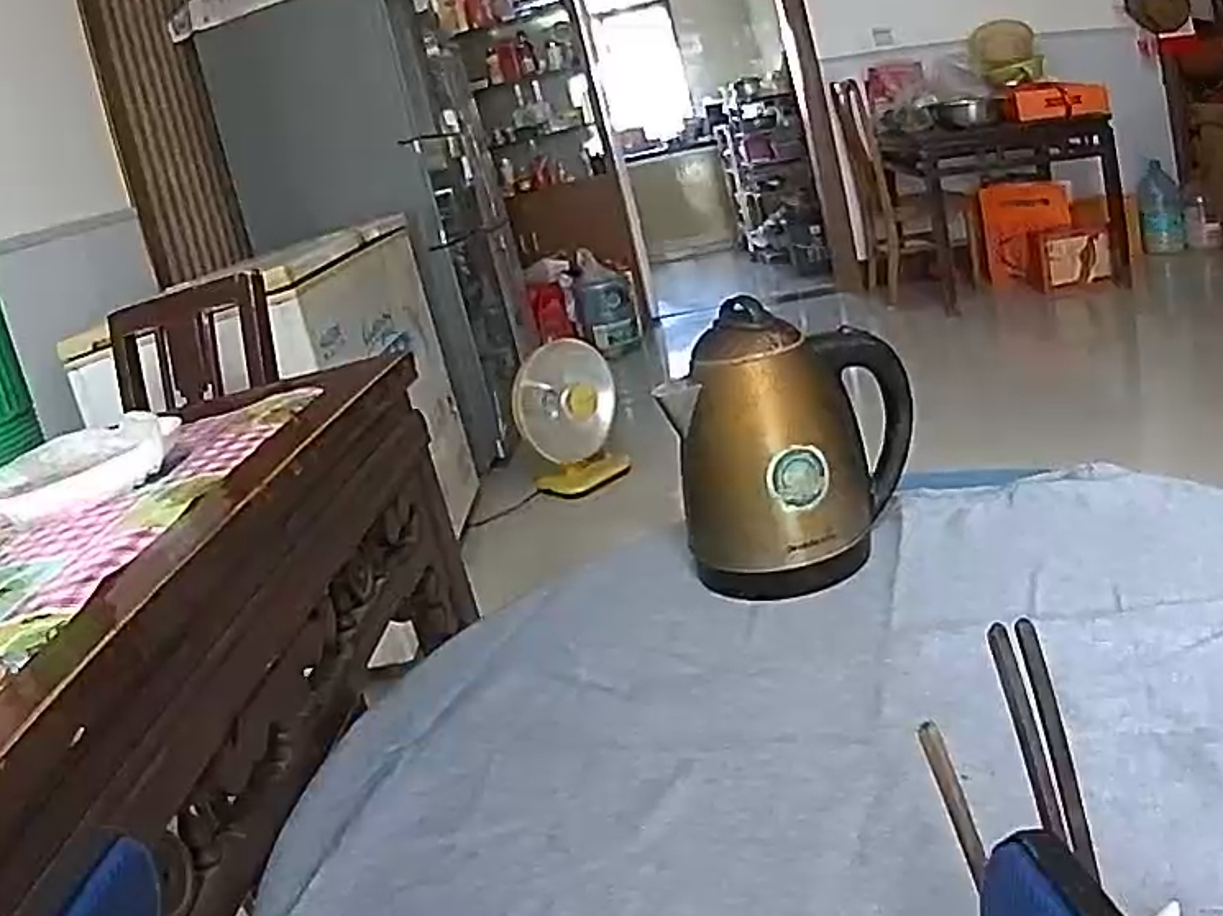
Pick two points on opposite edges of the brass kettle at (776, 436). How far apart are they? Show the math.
Actual size ≈ 21.6 cm
Edges: (730, 594), (806, 337)
Size in pixels = √((806 − 730)² + (594 − 337)²) = 268 px
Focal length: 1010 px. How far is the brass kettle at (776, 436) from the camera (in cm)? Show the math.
Depth = focal length × actual size / size in pixels = 1010 × 21.6 / 268 = 81.4 cm
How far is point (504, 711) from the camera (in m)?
0.745
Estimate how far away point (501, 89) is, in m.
4.462
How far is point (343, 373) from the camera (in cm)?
107.8
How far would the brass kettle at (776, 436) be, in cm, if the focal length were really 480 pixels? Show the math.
Depth = focal length × actual size / size in pixels = 480 × 21.6 / 268 = 38.7 cm
